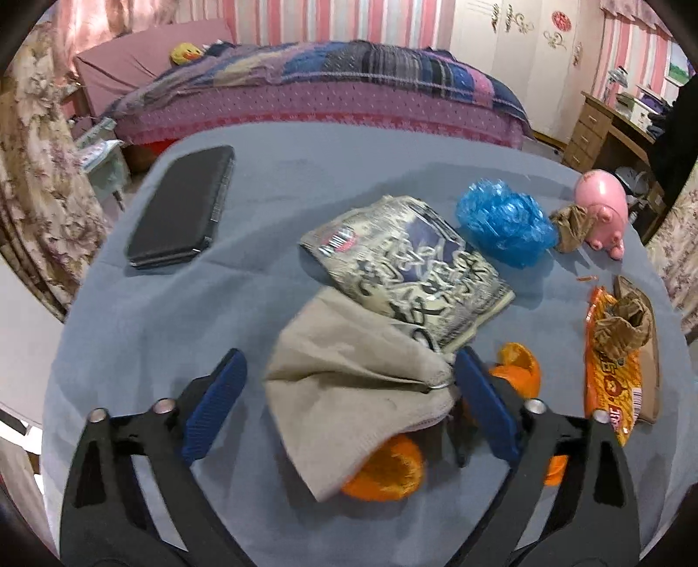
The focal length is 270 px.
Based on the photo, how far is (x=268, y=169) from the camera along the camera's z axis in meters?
0.237

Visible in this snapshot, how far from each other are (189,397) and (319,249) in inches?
4.58

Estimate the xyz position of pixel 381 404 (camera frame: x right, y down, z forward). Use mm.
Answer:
(13, 50, 97)

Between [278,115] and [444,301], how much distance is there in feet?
3.626

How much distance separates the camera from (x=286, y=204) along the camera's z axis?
20.1 centimetres

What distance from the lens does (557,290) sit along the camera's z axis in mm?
169

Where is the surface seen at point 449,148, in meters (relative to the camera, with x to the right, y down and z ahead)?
(0.121, -0.155, 0.280)

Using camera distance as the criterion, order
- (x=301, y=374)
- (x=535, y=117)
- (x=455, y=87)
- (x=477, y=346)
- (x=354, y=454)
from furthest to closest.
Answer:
(x=535, y=117), (x=455, y=87), (x=477, y=346), (x=301, y=374), (x=354, y=454)

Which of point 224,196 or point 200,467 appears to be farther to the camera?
point 224,196

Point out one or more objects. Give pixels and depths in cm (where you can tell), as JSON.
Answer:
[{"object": "orange wrapper", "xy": [611, 375]}, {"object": "black phone", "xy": [183, 205], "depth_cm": 19.1}, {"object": "beige cloth", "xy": [349, 393], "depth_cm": 10.3}, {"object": "printed snack bag", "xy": [406, 266], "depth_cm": 15.6}, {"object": "blue plastic bag", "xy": [502, 223], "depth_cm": 16.3}, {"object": "blue-grey table", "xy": [153, 305], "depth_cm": 14.0}]

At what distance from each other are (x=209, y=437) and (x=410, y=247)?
0.146 m

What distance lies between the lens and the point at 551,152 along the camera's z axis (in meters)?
1.771

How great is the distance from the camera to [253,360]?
13.3 centimetres

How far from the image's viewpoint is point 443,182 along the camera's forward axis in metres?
0.226

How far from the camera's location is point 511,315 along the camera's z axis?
0.155 m

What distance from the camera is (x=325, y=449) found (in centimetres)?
8.4

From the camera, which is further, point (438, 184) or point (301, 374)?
point (438, 184)

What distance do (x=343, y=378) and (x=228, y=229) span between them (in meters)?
0.141
